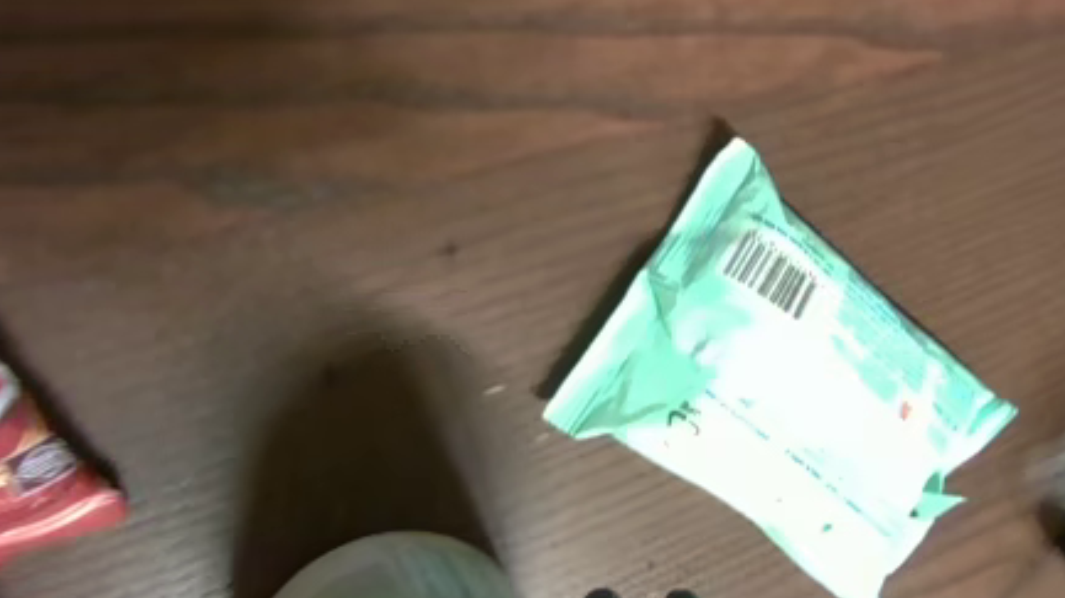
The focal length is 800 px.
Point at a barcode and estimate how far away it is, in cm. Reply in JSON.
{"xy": [761, 267], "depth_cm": 20.6}
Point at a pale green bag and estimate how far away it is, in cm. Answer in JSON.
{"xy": [756, 372], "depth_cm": 20.7}
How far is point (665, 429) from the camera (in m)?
0.202
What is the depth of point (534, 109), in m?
0.195
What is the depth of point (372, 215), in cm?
18.3
